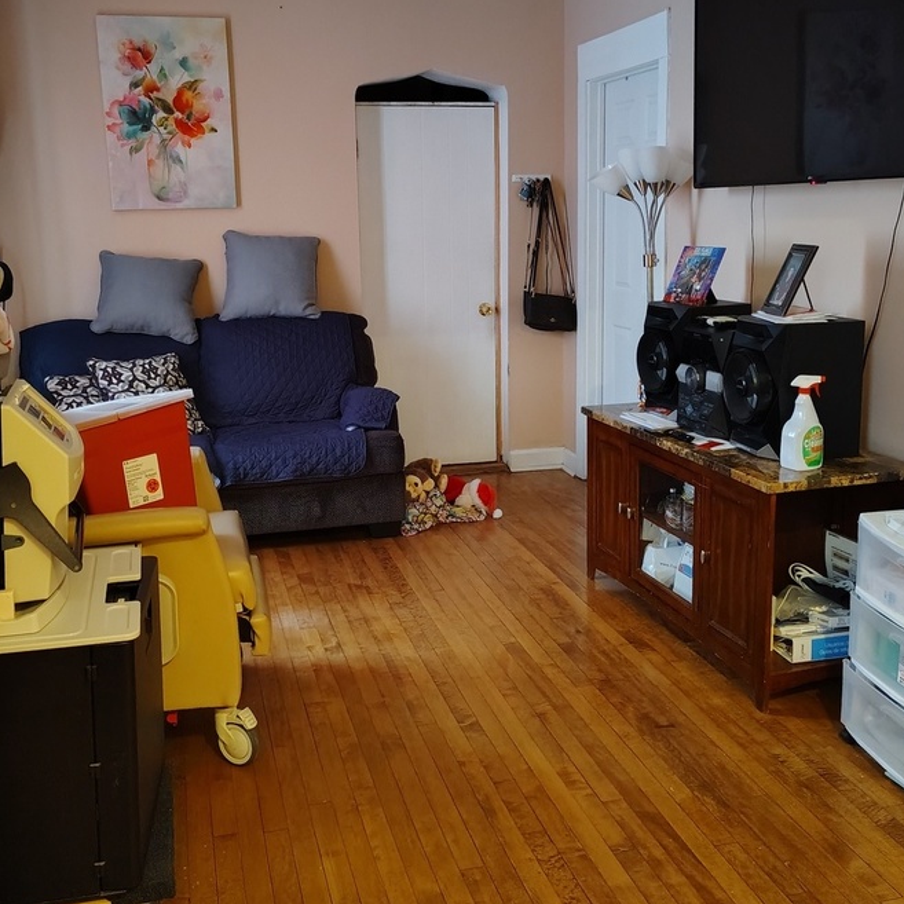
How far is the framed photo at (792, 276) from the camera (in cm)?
317.5
